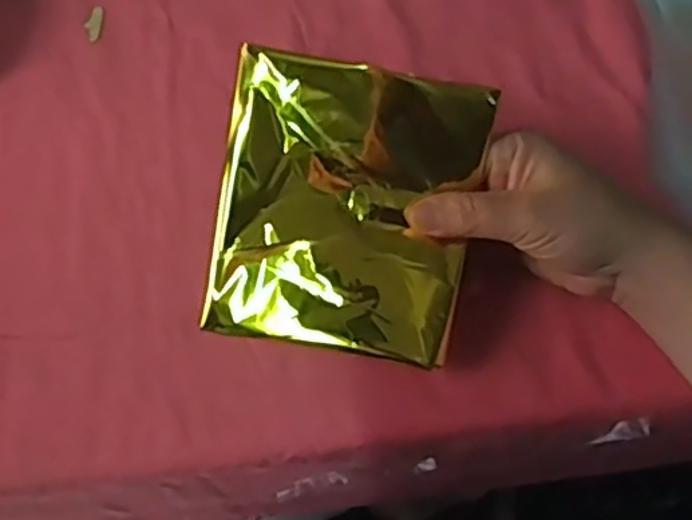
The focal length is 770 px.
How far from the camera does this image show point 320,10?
48.9 cm

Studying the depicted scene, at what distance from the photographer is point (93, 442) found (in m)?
0.348

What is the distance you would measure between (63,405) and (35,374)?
0.023 meters

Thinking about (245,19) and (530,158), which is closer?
(530,158)

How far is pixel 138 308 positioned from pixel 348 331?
109 millimetres

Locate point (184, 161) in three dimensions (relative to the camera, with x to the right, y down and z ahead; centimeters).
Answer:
(-9.0, -5.5, 42.7)

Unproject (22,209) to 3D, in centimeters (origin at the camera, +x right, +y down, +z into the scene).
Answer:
(-17.3, -2.7, 41.2)

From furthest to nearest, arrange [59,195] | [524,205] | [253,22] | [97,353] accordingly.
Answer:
[253,22]
[59,195]
[97,353]
[524,205]

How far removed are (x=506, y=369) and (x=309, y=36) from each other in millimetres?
245

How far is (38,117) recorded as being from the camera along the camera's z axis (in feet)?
1.454

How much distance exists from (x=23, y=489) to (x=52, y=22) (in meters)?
0.283

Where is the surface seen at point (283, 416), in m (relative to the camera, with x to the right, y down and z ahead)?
(-0.029, 0.072, 0.354)

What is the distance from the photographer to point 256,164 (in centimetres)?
34.6

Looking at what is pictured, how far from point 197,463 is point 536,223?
186 millimetres

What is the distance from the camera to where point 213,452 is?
349mm

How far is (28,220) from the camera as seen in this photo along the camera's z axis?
1.343 feet

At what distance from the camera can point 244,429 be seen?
35.3 centimetres

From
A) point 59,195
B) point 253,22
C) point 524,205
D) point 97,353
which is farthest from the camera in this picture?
point 253,22

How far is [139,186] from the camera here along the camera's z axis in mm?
421

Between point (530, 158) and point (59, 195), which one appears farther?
point (59, 195)

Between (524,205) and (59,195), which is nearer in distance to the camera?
(524,205)

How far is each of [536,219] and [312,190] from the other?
0.329 ft

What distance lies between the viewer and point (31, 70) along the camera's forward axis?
1.500ft
